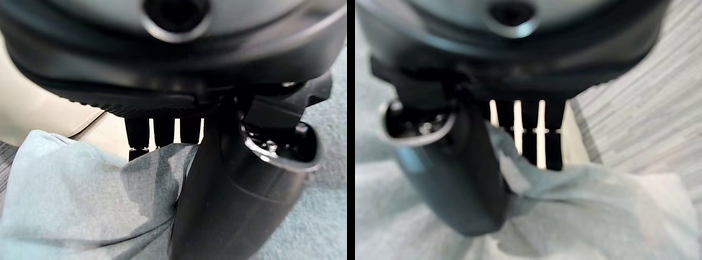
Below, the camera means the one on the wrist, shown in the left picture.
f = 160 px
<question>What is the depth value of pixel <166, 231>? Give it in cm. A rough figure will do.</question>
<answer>8 centimetres</answer>
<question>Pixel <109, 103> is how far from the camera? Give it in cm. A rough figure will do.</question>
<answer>6 centimetres</answer>
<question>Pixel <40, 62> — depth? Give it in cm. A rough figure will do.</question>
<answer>5 centimetres</answer>
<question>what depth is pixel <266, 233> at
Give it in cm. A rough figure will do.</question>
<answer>6 centimetres</answer>
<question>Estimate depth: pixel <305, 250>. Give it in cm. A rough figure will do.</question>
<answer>9 centimetres</answer>
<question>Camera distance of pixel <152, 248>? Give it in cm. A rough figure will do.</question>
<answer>8 centimetres</answer>
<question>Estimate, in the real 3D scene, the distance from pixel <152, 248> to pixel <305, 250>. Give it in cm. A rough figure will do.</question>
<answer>9 centimetres</answer>
